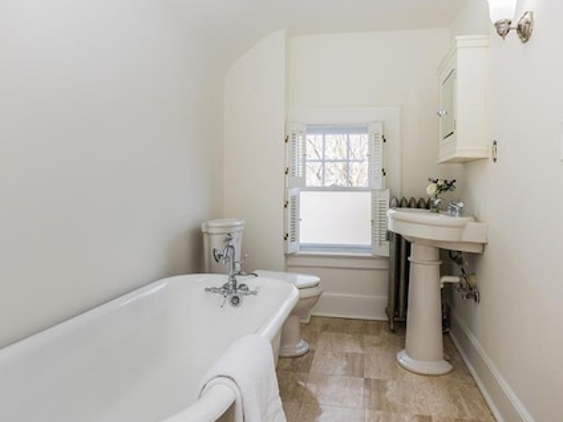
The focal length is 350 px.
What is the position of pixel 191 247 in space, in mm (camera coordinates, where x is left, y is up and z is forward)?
(648, -271, 2632)

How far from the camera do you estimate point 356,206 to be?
323 centimetres

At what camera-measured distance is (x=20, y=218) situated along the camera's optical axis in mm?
1357

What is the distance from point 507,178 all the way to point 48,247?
82.6 inches

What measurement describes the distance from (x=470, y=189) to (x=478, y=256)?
48 centimetres

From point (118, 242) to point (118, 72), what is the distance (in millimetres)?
872

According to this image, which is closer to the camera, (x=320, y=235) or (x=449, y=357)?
(x=449, y=357)

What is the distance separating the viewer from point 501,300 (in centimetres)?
173

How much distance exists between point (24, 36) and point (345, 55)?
8.07 feet

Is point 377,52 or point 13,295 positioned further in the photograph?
point 377,52

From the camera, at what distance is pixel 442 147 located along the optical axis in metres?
2.37

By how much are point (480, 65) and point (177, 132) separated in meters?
1.93

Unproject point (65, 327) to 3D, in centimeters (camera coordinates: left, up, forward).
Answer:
(81, -44, 138)

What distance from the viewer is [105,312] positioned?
5.10 feet

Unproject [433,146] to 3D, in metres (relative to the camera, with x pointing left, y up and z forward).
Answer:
(-1.34, 0.56, 2.95)

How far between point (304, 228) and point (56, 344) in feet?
7.59

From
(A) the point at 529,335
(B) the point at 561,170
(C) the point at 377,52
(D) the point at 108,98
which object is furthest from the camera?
(C) the point at 377,52

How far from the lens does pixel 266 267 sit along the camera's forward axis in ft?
10.3

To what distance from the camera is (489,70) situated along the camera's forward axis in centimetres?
188

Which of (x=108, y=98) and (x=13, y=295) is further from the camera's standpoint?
(x=108, y=98)

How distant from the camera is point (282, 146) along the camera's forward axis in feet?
10.2

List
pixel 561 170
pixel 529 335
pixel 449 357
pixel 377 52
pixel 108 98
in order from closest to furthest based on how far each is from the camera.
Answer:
pixel 561 170 → pixel 529 335 → pixel 108 98 → pixel 449 357 → pixel 377 52

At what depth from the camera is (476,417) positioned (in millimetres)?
1692
